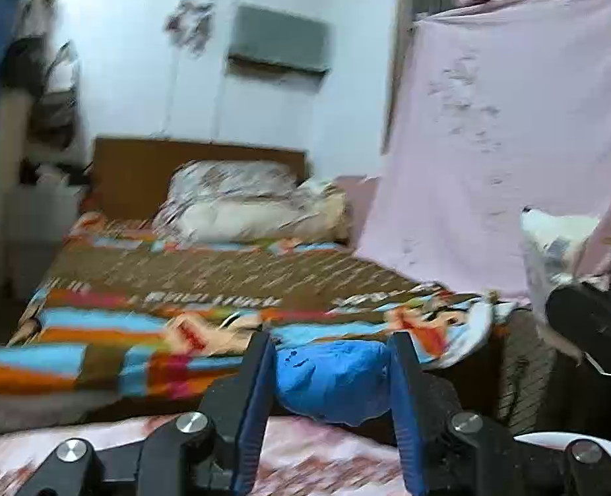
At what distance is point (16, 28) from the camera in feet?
4.302

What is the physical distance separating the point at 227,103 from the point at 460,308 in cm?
206.0

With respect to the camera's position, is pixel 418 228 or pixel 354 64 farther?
pixel 354 64

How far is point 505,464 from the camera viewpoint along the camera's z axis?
0.203 ft

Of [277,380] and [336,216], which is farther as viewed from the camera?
[336,216]

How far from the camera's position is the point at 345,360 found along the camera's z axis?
112 millimetres

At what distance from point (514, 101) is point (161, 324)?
1.365 m

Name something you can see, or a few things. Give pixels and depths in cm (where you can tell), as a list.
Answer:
- white packet (547,240)
- bed (201,313): 100.5 cm
- crumpled blue wad (334,378): 10.9 cm
- floral-covered table (353,477): 28.8 cm

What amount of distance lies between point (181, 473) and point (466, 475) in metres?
0.055

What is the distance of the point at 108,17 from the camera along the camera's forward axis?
2.093 metres

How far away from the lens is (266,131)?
267.8 cm

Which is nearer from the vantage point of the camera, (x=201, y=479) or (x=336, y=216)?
(x=201, y=479)

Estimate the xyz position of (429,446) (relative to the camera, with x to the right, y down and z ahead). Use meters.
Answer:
(0.025, 0.041, 0.073)

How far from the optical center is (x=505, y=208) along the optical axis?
132.6cm

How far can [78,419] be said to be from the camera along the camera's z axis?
20.09 inches

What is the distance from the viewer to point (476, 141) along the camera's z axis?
1456 millimetres

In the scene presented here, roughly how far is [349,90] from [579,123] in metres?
1.607

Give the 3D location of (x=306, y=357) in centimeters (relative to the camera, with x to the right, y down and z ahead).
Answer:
(0.0, 3.2, 11.5)
